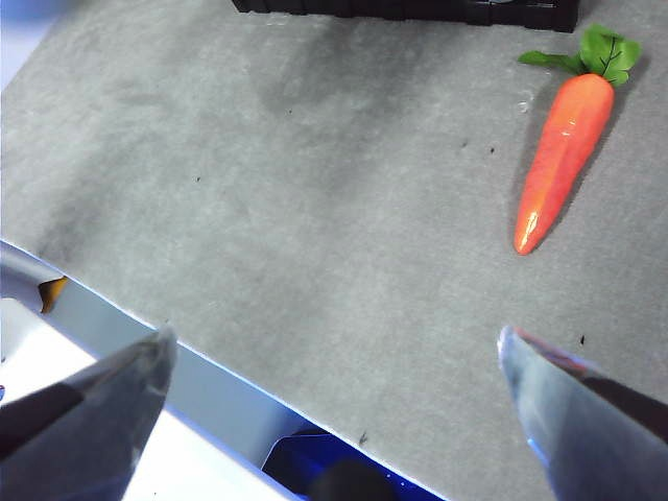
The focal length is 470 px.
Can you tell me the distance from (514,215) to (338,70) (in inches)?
9.80

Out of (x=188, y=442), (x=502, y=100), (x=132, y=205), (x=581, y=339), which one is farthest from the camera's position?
(x=132, y=205)

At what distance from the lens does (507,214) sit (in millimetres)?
361

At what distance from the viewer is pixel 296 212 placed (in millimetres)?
435

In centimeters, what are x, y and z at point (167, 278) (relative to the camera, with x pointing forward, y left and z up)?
(46.1, 17.1, -2.9)

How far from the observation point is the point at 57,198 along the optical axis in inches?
22.78

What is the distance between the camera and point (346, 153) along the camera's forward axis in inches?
17.41

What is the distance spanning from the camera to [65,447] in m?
0.084

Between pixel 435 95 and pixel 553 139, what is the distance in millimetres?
130

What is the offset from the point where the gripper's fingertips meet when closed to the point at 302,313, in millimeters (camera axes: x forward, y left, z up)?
(257, 33, -28)

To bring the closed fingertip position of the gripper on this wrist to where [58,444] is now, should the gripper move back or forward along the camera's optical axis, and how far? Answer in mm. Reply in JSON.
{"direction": "back", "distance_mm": 51}

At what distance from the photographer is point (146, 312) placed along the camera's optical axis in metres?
0.452

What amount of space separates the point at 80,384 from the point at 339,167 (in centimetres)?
36.2

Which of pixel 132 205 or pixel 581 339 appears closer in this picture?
pixel 581 339

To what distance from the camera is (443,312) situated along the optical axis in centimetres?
34.8

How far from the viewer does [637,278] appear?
12.23 inches

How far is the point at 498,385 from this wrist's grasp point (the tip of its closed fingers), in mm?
219

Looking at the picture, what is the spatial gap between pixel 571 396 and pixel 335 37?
0.493 m

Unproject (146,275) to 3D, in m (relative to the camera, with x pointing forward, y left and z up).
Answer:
(0.472, 0.196, -0.026)

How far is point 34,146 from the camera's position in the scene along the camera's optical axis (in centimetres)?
64.7

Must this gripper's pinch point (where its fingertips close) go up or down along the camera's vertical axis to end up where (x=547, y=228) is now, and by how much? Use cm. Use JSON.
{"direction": "up", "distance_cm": 4.1}

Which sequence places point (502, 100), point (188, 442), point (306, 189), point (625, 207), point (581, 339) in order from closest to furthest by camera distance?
point (581, 339) → point (625, 207) → point (188, 442) → point (502, 100) → point (306, 189)

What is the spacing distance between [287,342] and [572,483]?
0.982 feet

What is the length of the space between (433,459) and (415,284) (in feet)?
0.405

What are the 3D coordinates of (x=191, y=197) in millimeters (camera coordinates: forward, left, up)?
(495, 158, 54)

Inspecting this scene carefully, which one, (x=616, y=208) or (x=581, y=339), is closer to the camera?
(x=581, y=339)

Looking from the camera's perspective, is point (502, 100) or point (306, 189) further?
point (306, 189)
